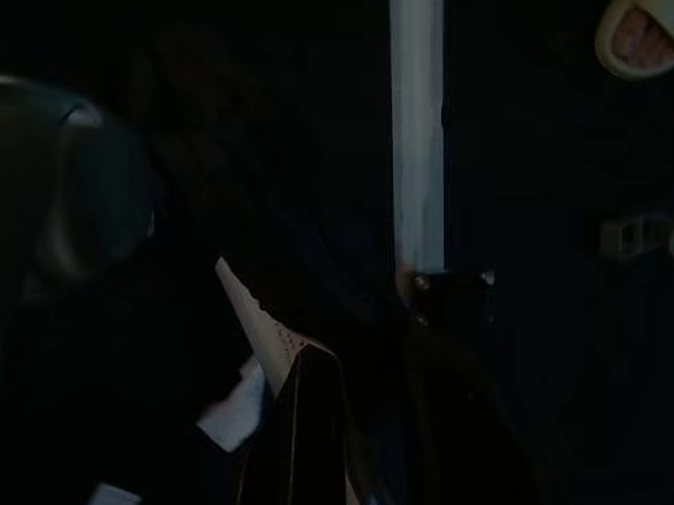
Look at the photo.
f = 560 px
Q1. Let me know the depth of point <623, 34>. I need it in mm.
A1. Estimated at 490 millimetres.

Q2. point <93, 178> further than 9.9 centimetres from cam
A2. yes

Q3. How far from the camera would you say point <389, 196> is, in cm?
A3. I'd say 50.6 centimetres.

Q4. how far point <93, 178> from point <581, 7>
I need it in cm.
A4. roughly 47.2 centimetres

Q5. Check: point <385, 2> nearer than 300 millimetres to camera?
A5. no

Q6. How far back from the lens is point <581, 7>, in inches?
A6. The depth is 20.0 inches.

